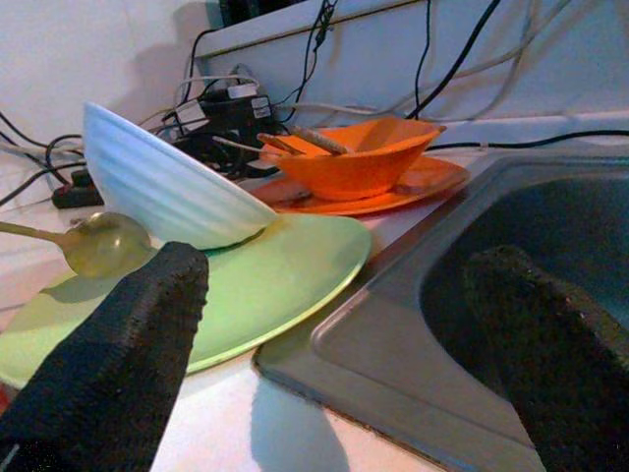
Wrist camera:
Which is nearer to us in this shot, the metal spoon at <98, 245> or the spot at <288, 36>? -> The metal spoon at <98, 245>.
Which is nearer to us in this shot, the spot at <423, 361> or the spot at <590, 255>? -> The spot at <423, 361>.
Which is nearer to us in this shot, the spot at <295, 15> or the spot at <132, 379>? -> The spot at <132, 379>.
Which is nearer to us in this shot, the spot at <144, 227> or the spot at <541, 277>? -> The spot at <541, 277>.
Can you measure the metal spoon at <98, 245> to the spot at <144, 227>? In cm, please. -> Around 3.6 cm.
